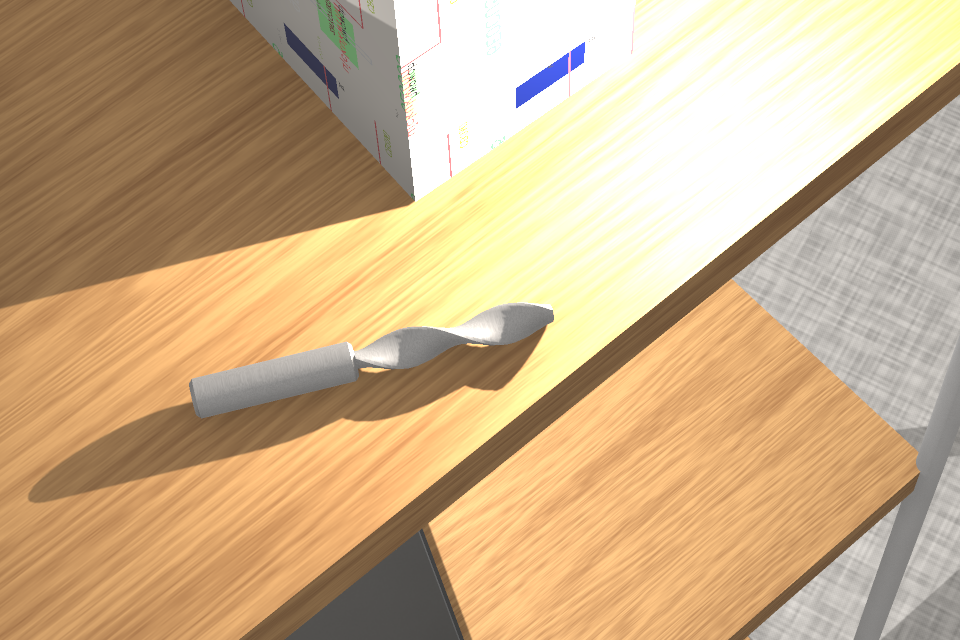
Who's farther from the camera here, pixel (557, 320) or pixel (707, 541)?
Pixel (707, 541).
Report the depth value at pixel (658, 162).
Roughly 50.9 cm.
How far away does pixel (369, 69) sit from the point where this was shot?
Roughly 47.5 cm.
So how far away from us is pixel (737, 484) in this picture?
Roughly 81.1 cm.
